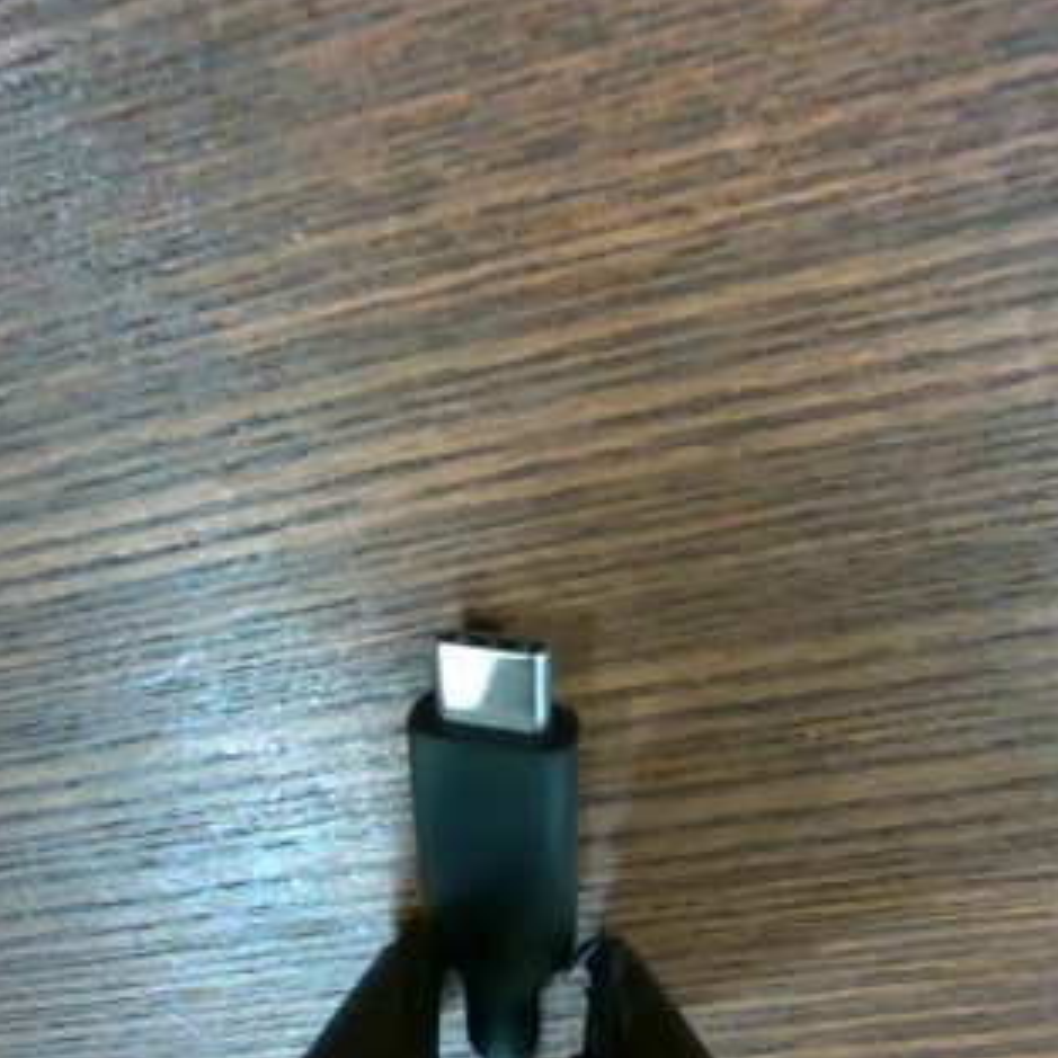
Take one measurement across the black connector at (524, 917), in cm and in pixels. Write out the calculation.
Physical span ≈ 1.2 cm
Opposite edges: (430, 917), (576, 917)
Apparent span = 576 − 430 = 146 px
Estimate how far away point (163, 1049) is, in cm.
10.6
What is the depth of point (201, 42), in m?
0.062
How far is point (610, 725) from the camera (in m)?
0.082
